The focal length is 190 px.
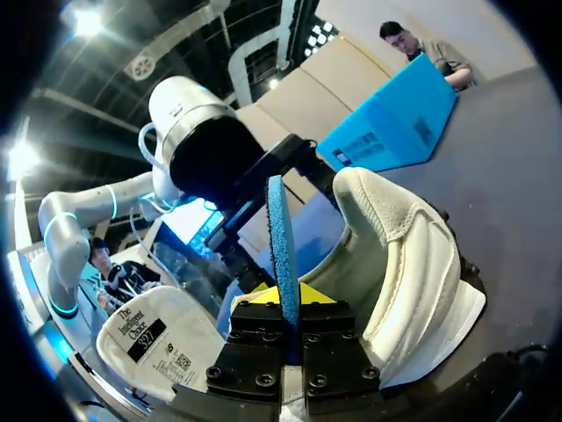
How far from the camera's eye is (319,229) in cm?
44.6

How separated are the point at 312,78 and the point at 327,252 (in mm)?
2487

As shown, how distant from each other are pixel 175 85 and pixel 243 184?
224mm

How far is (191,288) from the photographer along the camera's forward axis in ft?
7.103

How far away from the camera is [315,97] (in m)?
2.018

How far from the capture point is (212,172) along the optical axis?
12.2cm

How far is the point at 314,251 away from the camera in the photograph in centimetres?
37.8

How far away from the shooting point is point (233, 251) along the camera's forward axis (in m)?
0.154

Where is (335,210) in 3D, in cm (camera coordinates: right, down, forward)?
(10.4, -1.4, 45.4)

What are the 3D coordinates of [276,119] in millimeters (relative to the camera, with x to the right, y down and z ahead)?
(-215, -1223, 2101)

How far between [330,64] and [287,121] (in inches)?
41.03

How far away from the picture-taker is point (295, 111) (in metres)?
2.069

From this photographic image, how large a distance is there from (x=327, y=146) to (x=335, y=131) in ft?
0.299

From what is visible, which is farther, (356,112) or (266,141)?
(266,141)

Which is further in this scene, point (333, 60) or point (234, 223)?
point (333, 60)

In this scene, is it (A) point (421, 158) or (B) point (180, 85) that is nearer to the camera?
(B) point (180, 85)

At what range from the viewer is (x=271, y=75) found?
13.468ft
